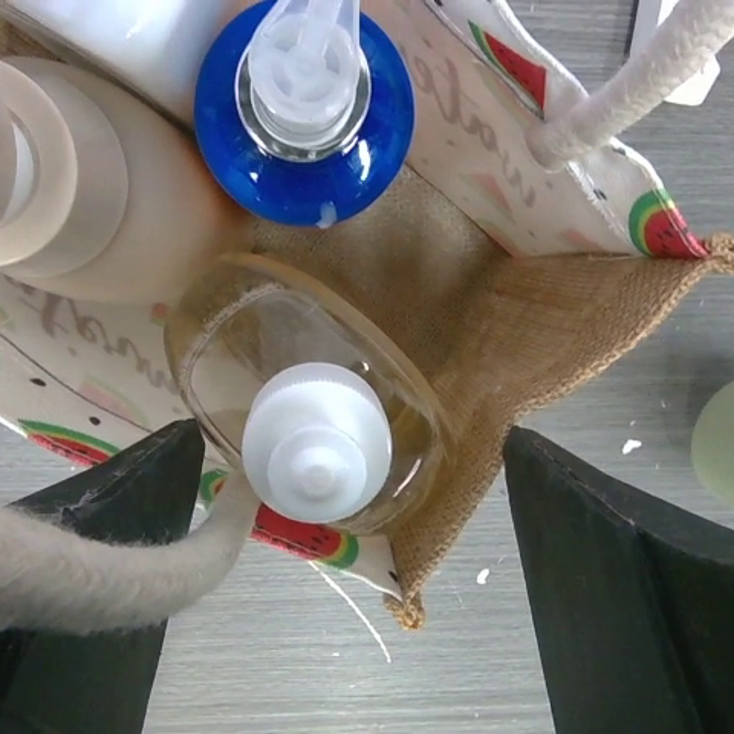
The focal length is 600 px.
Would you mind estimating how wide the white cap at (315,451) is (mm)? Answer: 31
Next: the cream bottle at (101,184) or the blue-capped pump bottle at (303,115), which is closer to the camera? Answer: blue-capped pump bottle
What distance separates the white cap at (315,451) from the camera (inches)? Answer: 4.4
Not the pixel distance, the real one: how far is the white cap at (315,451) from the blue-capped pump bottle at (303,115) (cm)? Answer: 6.1
